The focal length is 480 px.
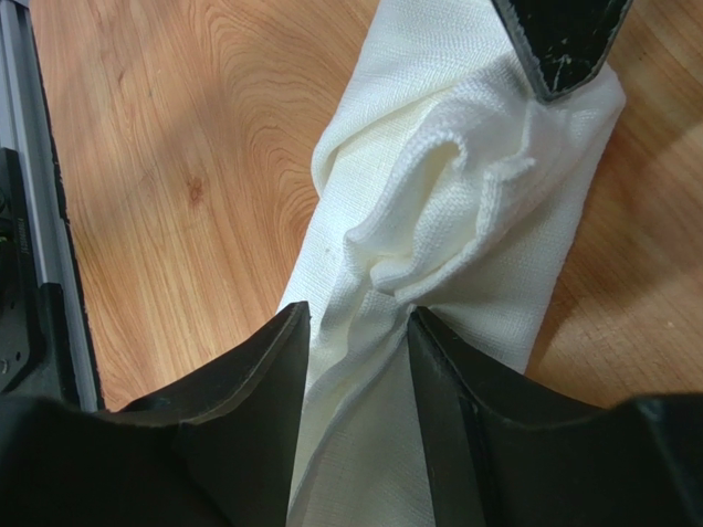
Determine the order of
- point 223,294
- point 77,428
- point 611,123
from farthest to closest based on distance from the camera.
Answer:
point 223,294
point 611,123
point 77,428

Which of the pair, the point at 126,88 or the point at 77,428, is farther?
the point at 126,88

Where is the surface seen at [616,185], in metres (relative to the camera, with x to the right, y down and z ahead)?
(0.074, -0.022, 0.130)

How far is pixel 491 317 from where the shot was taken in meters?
0.134

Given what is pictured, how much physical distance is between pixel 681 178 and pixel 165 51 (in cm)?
27.9

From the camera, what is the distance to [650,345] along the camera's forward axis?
119mm

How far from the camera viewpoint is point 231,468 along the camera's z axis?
71 millimetres

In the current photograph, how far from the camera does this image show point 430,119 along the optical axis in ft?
0.383

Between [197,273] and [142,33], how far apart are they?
0.589 feet

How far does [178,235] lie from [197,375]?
172 mm

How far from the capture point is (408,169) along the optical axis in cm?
11.9

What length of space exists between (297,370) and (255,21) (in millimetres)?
189

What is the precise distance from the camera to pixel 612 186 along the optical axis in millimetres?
130

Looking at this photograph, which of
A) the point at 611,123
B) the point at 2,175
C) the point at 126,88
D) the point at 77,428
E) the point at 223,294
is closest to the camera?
the point at 77,428

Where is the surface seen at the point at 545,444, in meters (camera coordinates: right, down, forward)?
(0.019, 0.018, 0.046)

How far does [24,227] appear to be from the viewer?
35.8 centimetres

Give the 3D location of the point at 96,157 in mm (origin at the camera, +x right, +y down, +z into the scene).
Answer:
(-169, -71, 318)

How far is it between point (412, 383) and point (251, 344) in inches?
2.17

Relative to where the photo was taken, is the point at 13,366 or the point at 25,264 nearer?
the point at 13,366

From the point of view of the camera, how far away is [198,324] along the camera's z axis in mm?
229

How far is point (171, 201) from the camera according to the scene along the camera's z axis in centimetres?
25.8

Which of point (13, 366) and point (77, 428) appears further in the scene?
point (13, 366)
